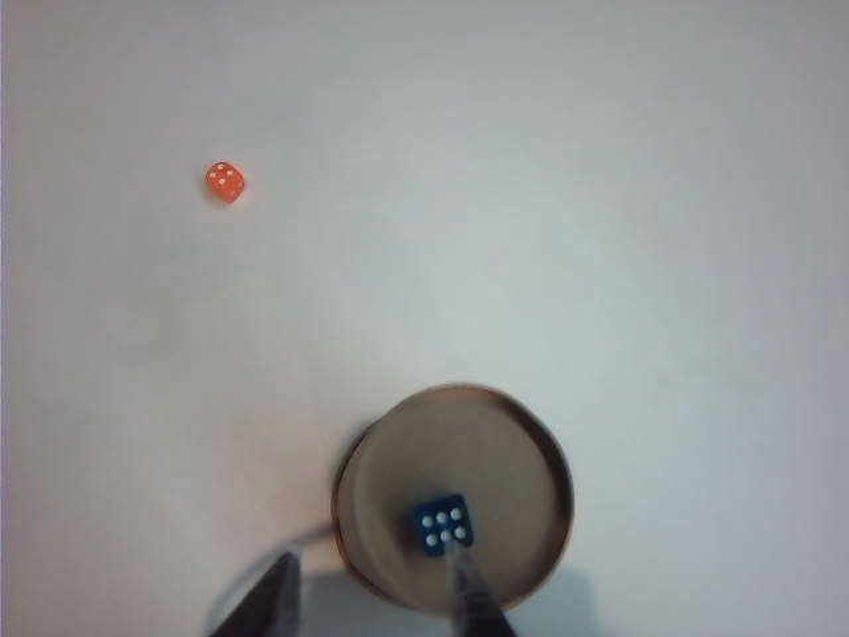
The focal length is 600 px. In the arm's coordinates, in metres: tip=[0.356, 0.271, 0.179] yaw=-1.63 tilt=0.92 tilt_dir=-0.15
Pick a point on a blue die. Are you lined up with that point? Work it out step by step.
Blue die: pixel (441, 522)
Spot straight below the gripper: (370, 550)
Gap right in the image ≈ 0.015 m
Gap up in the image ≈ 0.007 m
Image right, in the arm's axes = (cos(yaw), sin(yaw)) = (cos(-1.63), sin(-1.63)) = (-0.059, -0.998)
Image up, in the arm's axes = (-sin(yaw), cos(yaw)) = (0.998, -0.059)
Move = gap right · image right + gap up · image up = 0.015 · (-0.059, -0.998) + 0.007 · (0.998, -0.059) = (0.006, -0.015) m
Goal = tip + move = (0.356, 0.271) + (0.006, -0.015) = (0.362, 0.256) m
Length of the move = √(0.006² + (-0.015)²) = 0.016 m
Lined up (within 0.02 m)? 0.016 < 0.02, so yes
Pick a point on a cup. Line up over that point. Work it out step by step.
Cup: pixel (511, 466)
Spot straight below the gripper: (370, 550)
Gap right in the image ≈ 0.032 m
Gap up in the image ≈ 0.020 m
Image right, in the arm's axes = (cos(yaw), sin(yaw)) = (cos(-1.63), sin(-1.63)) = (-0.059, -0.998)
Image up, in the arm's axes = (-sin(yaw), cos(yaw)) = (0.998, -0.059)
Move = gap right · image right + gap up · image up = 0.032 · (-0.059, -0.998) + 0.020 · (0.998, -0.059) = (0.018, -0.033) m
Goal = tip + move = (0.356, 0.271) + (0.018, -0.033) = (0.374, 0.238) m
Length of the move = √(0.018² + (-0.033)²) = 0.038 m
Lined up already (within 0.02 m)? 0.038 ≥ 0.02, so no
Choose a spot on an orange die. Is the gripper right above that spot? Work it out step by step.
Orange die: pixel (224, 181)
Spot straight below the gripper: (370, 550)
Gap right in the image ≈ -0.067 m
Gap up in the image ≈ 0.139 m
Image right, in the arm's axes = (cos(yaw), sin(yaw)) = (cos(-1.63), sin(-1.63)) = (-0.059, -0.998)
Image up, in the arm's axes = (-sin(yaw), cos(yaw)) = (0.998, -0.059)
Move = gap right · image right + gap up · image up = -0.067 · (-0.059, -0.998) + 0.139 · (0.998, -0.059) = (0.143, 0.059) m
Goal = tip + move = (0.356, 0.271) + (0.143, 0.059) = (0.499, 0.330) m
Length of the move = √(0.143² + 0.059²) = 0.155 m
Lined up (within 0.02 m)? 0.155 ≥ 0.02, so no
